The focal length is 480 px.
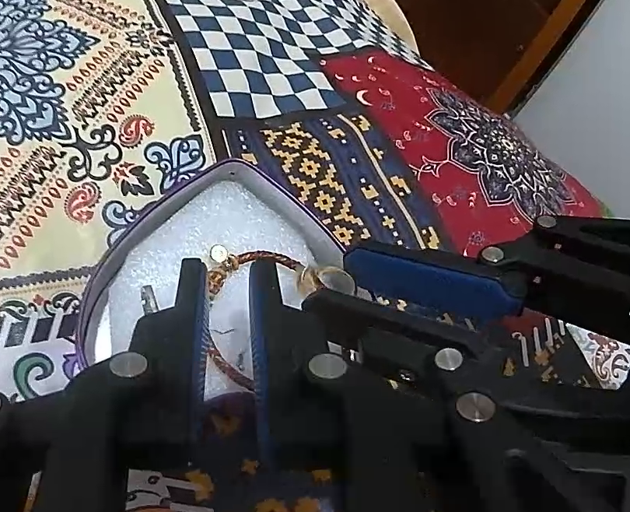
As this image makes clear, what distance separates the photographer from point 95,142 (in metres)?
0.179

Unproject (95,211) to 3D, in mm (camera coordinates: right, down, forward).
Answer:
(-86, -16, 173)

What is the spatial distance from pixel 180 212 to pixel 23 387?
86 mm

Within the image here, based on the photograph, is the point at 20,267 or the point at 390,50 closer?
the point at 20,267

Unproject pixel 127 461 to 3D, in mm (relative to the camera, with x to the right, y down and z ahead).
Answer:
(-29, 36, 70)

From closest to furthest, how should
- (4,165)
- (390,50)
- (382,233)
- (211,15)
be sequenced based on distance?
(4,165)
(382,233)
(211,15)
(390,50)

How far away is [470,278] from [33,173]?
162mm

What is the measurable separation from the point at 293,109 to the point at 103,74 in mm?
100

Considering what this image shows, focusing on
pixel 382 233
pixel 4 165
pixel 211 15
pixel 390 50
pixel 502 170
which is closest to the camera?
pixel 4 165

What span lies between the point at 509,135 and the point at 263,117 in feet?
0.573

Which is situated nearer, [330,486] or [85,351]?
[85,351]

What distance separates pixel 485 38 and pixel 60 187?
1880mm

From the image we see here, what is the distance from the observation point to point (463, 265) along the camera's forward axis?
142mm

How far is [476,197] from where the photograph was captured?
0.816 feet

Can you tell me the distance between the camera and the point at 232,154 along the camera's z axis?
0.212 metres

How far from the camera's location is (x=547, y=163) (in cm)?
30.6

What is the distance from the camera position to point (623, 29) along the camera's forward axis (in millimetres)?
845

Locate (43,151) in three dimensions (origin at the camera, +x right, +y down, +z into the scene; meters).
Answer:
(-0.109, -0.039, 0.167)

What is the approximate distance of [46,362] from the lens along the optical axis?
0.484 feet

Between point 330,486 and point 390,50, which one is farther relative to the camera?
point 390,50

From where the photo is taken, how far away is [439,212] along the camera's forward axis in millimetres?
235

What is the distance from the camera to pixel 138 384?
3.02 inches
